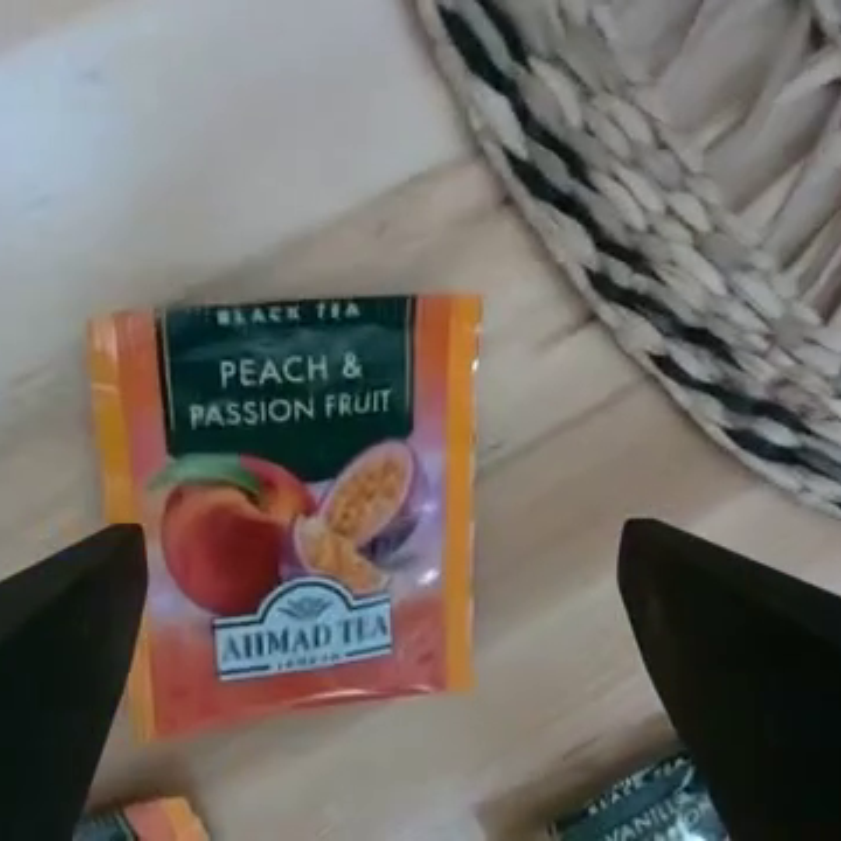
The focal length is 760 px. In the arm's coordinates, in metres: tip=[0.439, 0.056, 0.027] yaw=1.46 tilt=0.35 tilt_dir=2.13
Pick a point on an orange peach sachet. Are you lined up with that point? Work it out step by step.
Orange peach sachet: at (286, 407)
Spot straight below the gripper: (337, 517)
Error right in the image ≈ -0.010 m
Error up in the image ≈ 0.020 m
Image right, in the arm's axes = (cos(yaw), sin(yaw)) = (cos(1.46), sin(1.46)) = (0.111, 0.994)
Image up, in the arm's axes = (-sin(yaw), cos(yaw)) = (-0.994, 0.111)
Move = error right × image right + error up × image up = -0.010 × (0.111, 0.994) + 0.020 × (-0.994, 0.111) = (-0.021, -0.008) m
New position = tip + move = (0.439, 0.056) + (-0.021, -0.008) = (0.418, 0.048) m
Length of the move = √((-0.021)² + (-0.008)²) = 0.022 m
Lined up (within 0.02 m)? 0.022 ≥ 0.02, so no
